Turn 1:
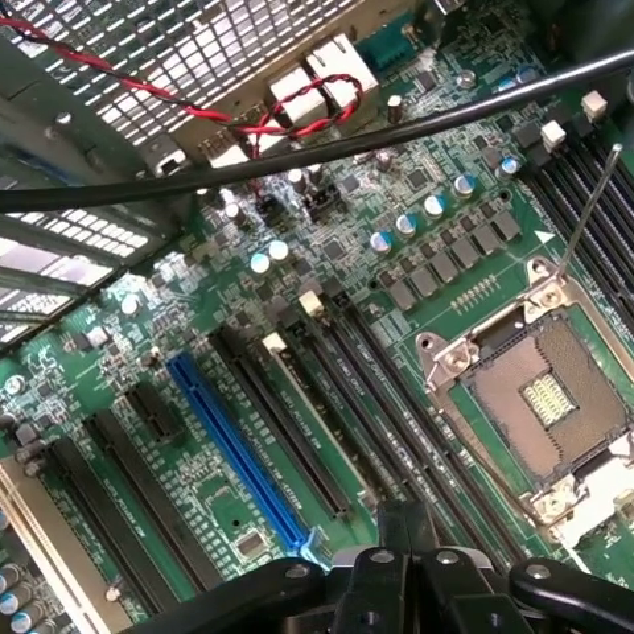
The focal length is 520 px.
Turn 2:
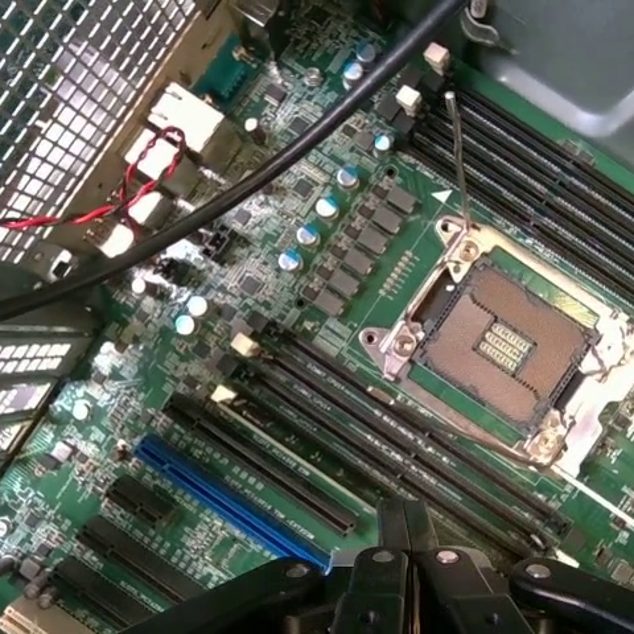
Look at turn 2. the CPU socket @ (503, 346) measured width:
8.6cm
